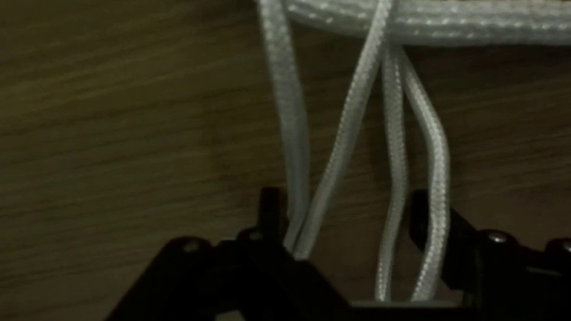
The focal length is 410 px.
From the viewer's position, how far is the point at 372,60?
13.3 cm

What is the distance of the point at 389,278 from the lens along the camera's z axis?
18.1 centimetres

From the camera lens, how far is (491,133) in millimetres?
162

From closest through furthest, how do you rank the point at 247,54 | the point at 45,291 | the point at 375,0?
1. the point at 375,0
2. the point at 247,54
3. the point at 45,291

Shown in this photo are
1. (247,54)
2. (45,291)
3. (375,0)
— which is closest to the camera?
(375,0)

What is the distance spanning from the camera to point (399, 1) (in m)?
0.126

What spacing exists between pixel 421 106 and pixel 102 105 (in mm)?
119

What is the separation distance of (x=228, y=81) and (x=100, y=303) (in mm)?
119

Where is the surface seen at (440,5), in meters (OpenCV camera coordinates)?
(0.048, -0.048, 0.126)

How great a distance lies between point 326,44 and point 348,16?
2.3cm

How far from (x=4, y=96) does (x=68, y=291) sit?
89mm

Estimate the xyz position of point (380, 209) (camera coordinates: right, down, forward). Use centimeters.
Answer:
(4.0, 2.0, 17.2)

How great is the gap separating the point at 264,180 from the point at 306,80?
1.72 inches

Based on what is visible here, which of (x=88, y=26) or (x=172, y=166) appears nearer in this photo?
(x=88, y=26)

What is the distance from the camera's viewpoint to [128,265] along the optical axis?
17.8 cm

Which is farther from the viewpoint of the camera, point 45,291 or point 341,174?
point 45,291

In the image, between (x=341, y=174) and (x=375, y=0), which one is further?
(x=341, y=174)

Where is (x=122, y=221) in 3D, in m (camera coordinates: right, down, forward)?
(-0.069, 0.026, 0.170)

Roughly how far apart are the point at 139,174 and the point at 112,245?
0.121 feet

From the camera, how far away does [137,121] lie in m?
0.155

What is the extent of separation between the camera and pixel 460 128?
6.31 inches

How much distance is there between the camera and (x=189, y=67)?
148mm

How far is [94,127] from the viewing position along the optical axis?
0.155m
